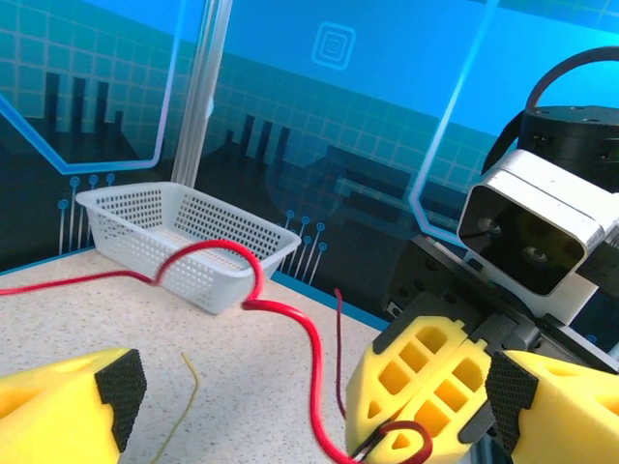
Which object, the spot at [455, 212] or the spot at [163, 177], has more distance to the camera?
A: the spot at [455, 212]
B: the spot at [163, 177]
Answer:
B: the spot at [163, 177]
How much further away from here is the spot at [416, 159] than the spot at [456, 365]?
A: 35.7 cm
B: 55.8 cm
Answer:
B: 55.8 cm
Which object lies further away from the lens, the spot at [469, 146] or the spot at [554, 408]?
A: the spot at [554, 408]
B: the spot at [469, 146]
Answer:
B: the spot at [469, 146]
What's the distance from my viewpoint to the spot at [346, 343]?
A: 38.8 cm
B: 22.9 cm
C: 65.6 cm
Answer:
C: 65.6 cm
